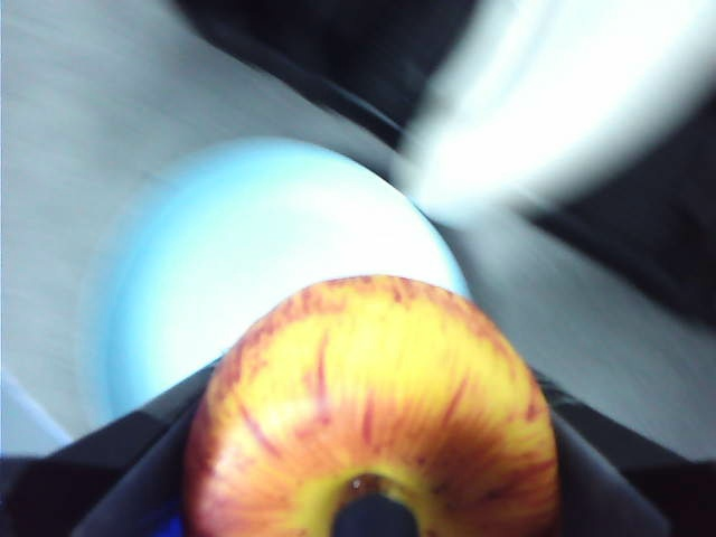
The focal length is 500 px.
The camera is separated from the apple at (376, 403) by 2.8 inches.
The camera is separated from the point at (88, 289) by 11.9 inches.
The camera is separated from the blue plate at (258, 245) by 11.4 inches.
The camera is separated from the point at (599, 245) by 9.6 inches.
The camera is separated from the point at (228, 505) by 2.8 inches.
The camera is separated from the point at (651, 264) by 9.3 inches.
